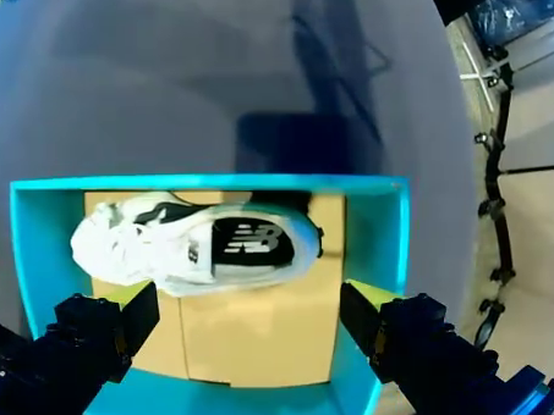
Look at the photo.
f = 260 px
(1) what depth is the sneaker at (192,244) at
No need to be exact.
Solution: The depth is 21 cm.
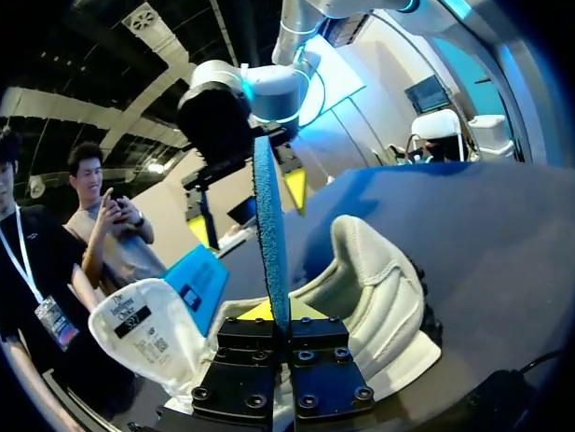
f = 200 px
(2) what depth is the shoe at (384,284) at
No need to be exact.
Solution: The depth is 9 cm.
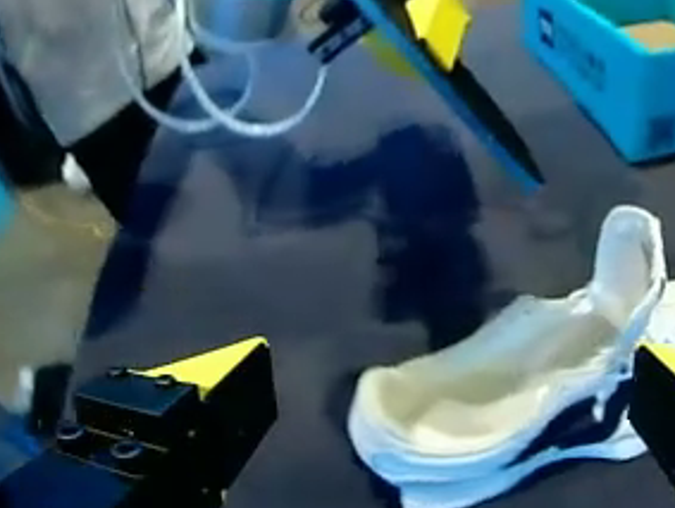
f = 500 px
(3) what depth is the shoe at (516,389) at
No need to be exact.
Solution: The depth is 29 cm.
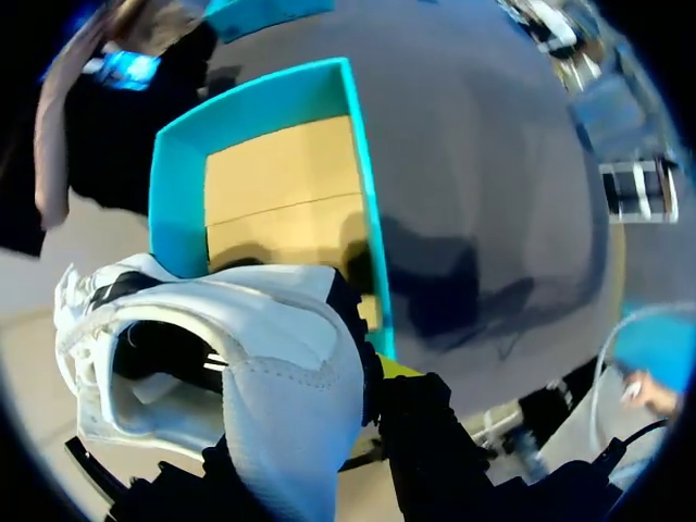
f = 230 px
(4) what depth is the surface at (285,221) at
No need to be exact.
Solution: The depth is 35 cm.
